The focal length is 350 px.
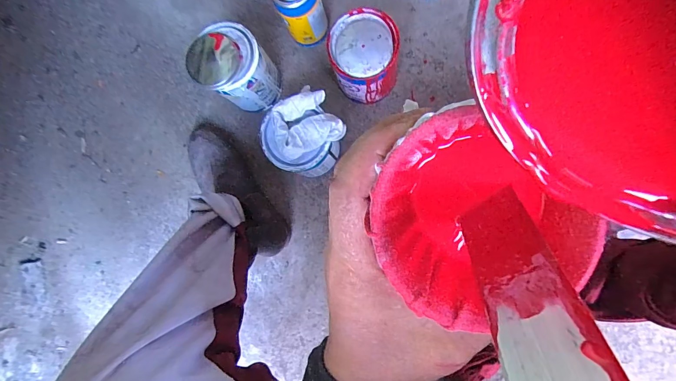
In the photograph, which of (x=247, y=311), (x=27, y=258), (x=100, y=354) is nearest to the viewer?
(x=100, y=354)

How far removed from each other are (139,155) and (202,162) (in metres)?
0.166

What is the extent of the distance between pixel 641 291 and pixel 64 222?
3.142ft

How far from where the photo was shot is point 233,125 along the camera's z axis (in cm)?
67.3

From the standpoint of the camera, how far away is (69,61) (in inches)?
29.29

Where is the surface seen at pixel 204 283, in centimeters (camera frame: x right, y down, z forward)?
(-13.8, 9.6, 36.1)

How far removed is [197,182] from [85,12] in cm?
45.7

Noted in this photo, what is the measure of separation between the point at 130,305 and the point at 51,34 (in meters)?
0.755

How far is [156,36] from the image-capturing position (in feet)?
2.312

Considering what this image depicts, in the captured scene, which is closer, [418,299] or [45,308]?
[418,299]

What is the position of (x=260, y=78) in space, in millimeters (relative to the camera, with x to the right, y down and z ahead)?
(-125, -180, 557)

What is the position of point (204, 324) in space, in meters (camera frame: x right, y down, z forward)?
(-0.123, 0.124, 0.322)

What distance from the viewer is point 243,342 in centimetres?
63.4

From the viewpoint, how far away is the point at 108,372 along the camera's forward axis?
0.238 metres

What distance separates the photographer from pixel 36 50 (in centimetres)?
75.8

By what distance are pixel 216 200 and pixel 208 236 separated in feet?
0.187

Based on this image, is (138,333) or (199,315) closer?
(138,333)

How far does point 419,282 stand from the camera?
0.426ft

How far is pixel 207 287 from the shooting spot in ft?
1.167

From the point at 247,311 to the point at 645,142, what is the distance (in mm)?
648

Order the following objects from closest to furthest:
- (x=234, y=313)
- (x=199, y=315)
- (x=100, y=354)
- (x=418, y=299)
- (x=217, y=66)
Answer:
(x=418, y=299)
(x=100, y=354)
(x=199, y=315)
(x=234, y=313)
(x=217, y=66)

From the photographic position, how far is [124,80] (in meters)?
0.713

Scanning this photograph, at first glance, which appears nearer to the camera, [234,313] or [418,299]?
[418,299]
